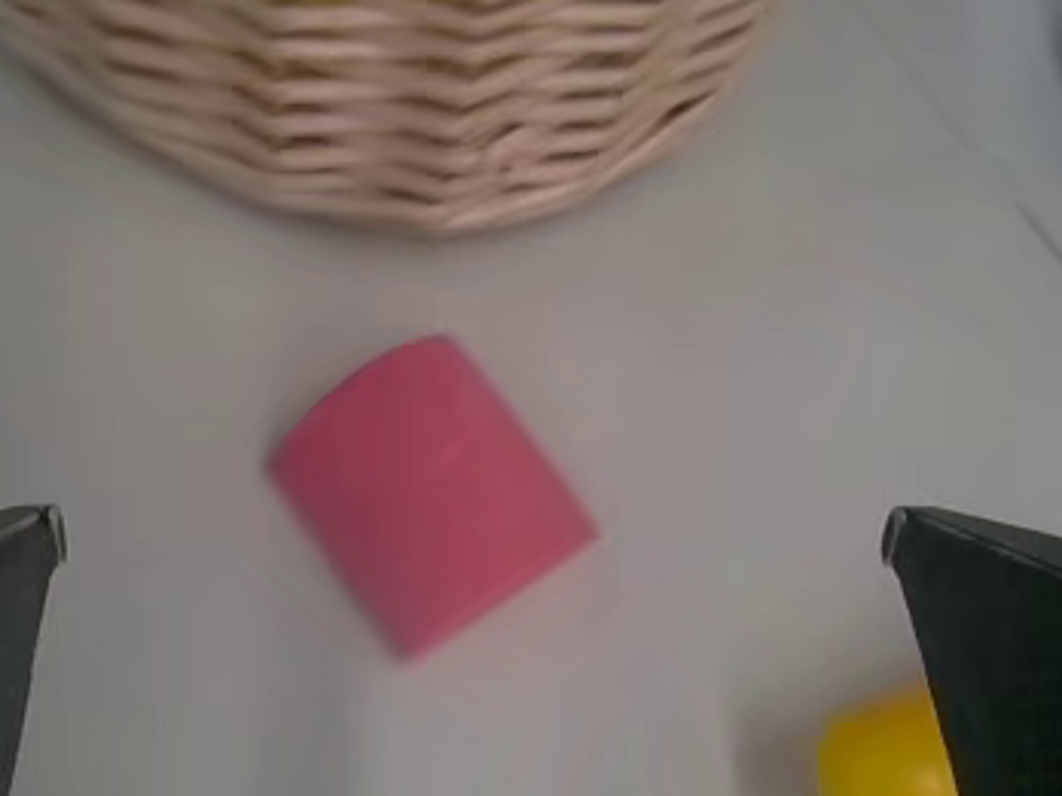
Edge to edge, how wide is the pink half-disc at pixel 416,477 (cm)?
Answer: Around 4.6cm.
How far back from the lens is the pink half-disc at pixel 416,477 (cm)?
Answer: Around 22.7cm.
